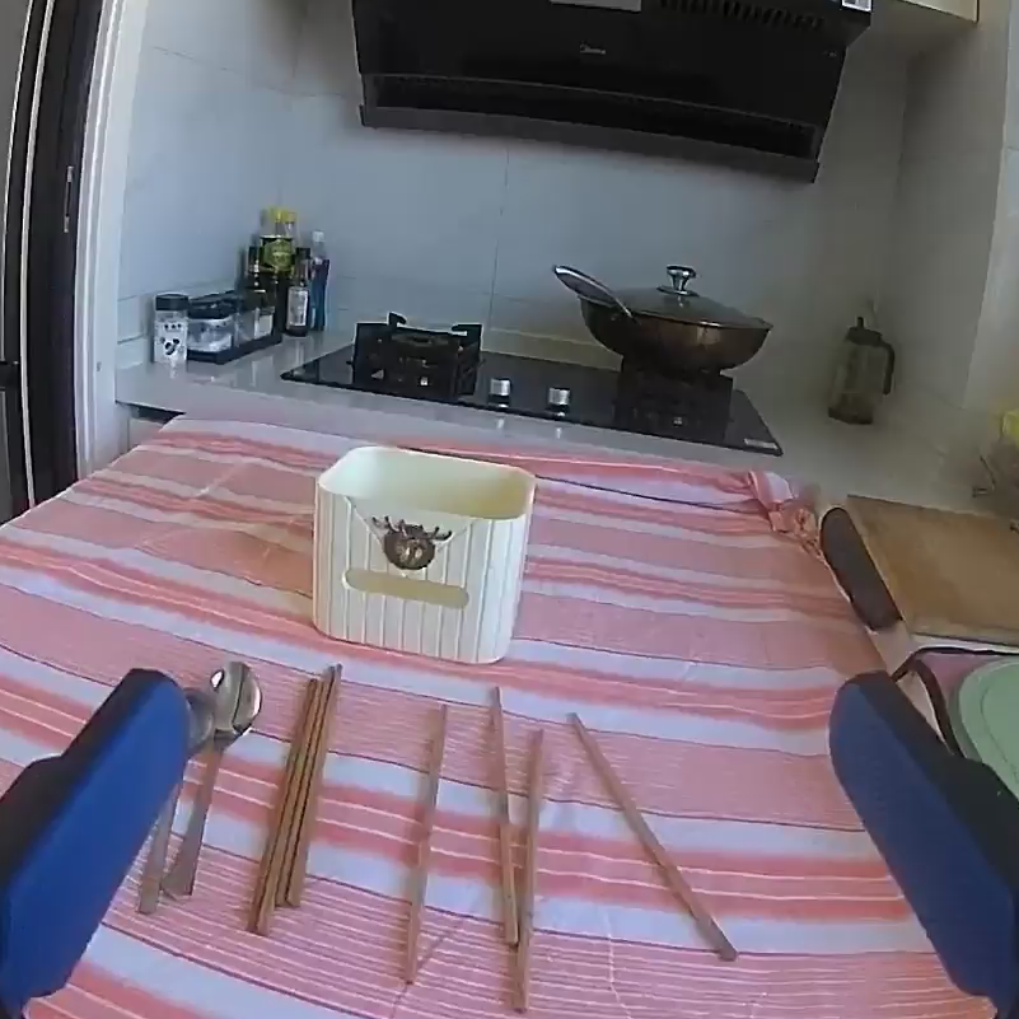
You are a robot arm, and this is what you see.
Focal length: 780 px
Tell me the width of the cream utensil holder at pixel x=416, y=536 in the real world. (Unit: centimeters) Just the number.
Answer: 16.0
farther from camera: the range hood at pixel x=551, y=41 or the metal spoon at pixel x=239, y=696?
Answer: range hood
